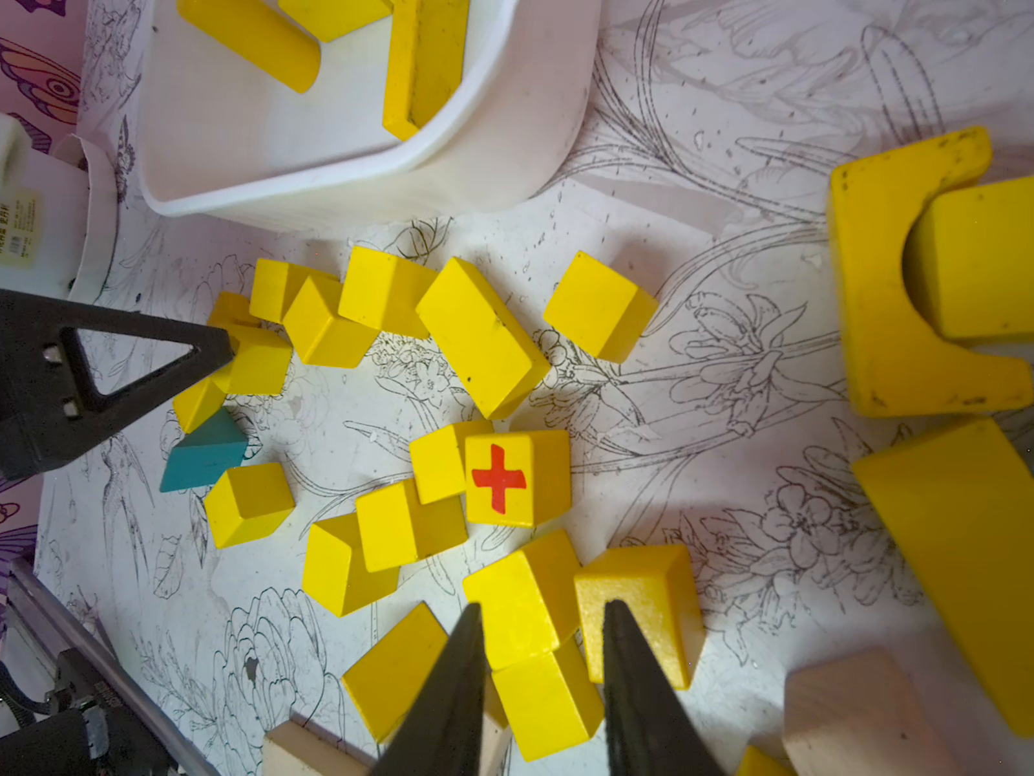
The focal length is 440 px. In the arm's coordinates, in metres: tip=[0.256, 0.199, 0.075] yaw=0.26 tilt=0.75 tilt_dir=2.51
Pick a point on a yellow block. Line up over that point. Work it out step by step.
Yellow block: at (547, 705)
Going straight down, the gripper lands at: (613, 574)
Offset right in the image ≈ -0.030 m
Offset up in the image ≈ -0.050 m
Image right, in the arm's axes = (cos(yaw), sin(yaw)) = (cos(0.26), sin(0.26)) = (0.966, 0.257)
Image up, in the arm's axes = (-sin(yaw), cos(yaw)) = (-0.257, 0.966)
Move = offset right * image right + offset up * image up = -0.030 * (0.966, 0.257) + (-0.050) * (-0.257, 0.966) = (-0.016, -0.056) m
Goal = tip + move = (0.256, 0.199) + (-0.016, -0.056) = (0.240, 0.143) m
Distance to move = sqrt((-0.016)^2 + (-0.056)^2) = 0.058 m
Already lined up (within 0.02 m)? 0.058 >= 0.02, so no
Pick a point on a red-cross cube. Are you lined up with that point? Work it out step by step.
Red-cross cube: at (517, 476)
Going straight down, the gripper lands at: (613, 574)
Offset right in the image ≈ -0.033 m
Offset up in the image ≈ 0.025 m
Image right, in the arm's axes = (cos(yaw), sin(yaw)) = (cos(0.26), sin(0.26)) = (0.966, 0.257)
Image up, in the arm's axes = (-sin(yaw), cos(yaw)) = (-0.257, 0.966)
Move = offset right * image right + offset up * image up = -0.033 * (0.966, 0.257) + 0.025 * (-0.257, 0.966) = (-0.038, 0.016) m
Goal = tip + move = (0.256, 0.199) + (-0.038, 0.016) = (0.218, 0.215) m
Distance to move = sqrt((-0.038)^2 + 0.016^2) = 0.041 m
Lined up (within 0.02 m)? 0.041 >= 0.02, so no
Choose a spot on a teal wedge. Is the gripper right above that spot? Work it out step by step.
Teal wedge: at (205, 451)
Going straight down, the gripper lands at: (613, 574)
Offset right in the image ≈ -0.256 m
Offset up in the image ≈ 0.025 m
Image right, in the arm's axes = (cos(yaw), sin(yaw)) = (cos(0.26), sin(0.26)) = (0.966, 0.257)
Image up, in the arm's axes = (-sin(yaw), cos(yaw)) = (-0.257, 0.966)
Move = offset right * image right + offset up * image up = -0.256 * (0.966, 0.257) + 0.025 * (-0.257, 0.966) = (-0.254, -0.042) m
Goal = tip + move = (0.256, 0.199) + (-0.254, -0.042) = (0.002, 0.157) m
Distance to move = sqrt((-0.254)^2 + (-0.042)^2) = 0.257 m
Lined up (within 0.02 m)? 0.257 >= 0.02, so no
